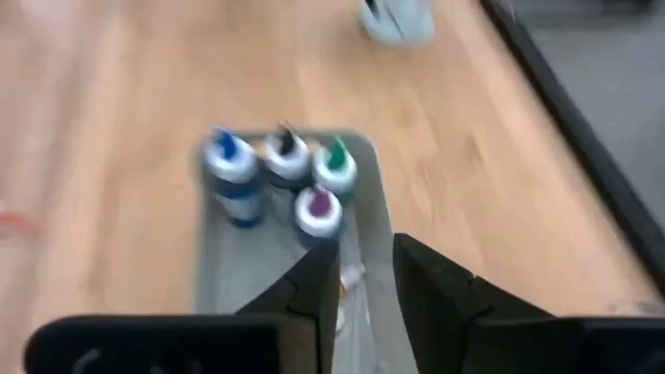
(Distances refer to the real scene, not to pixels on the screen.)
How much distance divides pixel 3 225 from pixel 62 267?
0.064 meters

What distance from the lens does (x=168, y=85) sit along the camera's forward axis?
37.8 cm

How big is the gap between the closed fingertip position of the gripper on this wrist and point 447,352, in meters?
0.046

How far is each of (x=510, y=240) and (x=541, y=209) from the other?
57 mm

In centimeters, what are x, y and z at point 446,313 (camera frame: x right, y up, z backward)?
(2.3, -2.5, -6.7)

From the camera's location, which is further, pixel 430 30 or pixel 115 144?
pixel 430 30

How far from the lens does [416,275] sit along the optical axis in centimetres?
8.3

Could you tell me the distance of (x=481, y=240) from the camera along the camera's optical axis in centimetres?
32.4

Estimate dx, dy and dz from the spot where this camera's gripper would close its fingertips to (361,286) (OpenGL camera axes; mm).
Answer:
(13, -65, -180)

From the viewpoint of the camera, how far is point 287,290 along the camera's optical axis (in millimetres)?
68

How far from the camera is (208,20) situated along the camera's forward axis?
17.30 inches

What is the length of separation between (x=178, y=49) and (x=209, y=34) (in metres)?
0.045

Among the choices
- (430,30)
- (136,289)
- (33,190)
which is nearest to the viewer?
(136,289)

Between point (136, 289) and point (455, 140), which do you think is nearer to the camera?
point (136, 289)

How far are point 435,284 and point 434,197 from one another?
0.282 m

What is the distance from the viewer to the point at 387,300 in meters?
0.278

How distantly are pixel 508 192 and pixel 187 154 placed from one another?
0.334 m

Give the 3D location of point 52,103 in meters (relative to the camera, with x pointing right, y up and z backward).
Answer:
(-0.294, 0.089, -0.349)

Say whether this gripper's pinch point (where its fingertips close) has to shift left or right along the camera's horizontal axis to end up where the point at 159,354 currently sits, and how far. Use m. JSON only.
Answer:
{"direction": "left", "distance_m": 0.029}

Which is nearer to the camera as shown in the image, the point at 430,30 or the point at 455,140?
the point at 455,140

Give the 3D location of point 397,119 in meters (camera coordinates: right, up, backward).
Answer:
(0.073, 0.079, -0.389)

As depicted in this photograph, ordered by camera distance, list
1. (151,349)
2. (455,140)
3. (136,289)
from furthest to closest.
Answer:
(455,140) → (136,289) → (151,349)

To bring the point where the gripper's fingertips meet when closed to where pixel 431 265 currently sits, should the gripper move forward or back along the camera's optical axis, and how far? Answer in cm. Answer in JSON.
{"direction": "back", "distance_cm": 2.8}

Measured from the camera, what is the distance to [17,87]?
0.354 meters

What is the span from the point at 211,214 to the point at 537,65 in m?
0.442

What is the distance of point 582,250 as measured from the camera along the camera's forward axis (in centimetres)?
32.9

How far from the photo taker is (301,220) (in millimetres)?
209
